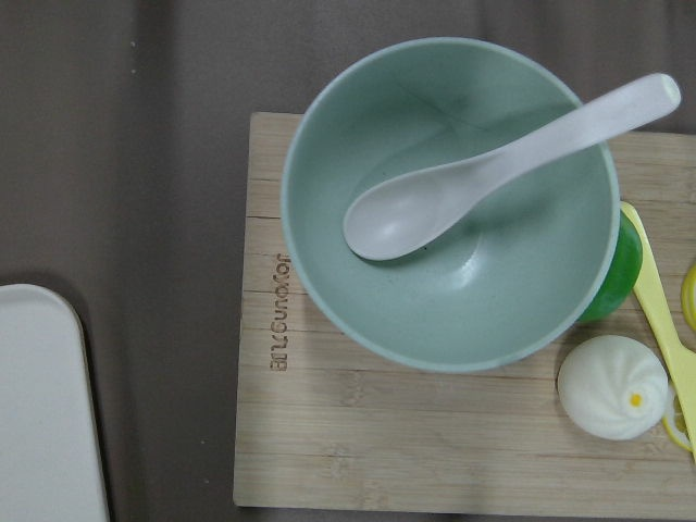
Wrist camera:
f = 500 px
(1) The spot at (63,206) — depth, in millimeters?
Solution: 315 mm.
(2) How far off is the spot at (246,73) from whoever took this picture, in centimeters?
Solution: 31.5 cm.
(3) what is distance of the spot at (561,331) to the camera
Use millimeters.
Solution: 197 mm.
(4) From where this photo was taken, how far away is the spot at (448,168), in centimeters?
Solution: 22.9 cm.
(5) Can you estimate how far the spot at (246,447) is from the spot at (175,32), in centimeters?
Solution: 26.2 cm.
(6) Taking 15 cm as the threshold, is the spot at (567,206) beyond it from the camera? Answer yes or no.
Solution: Yes.
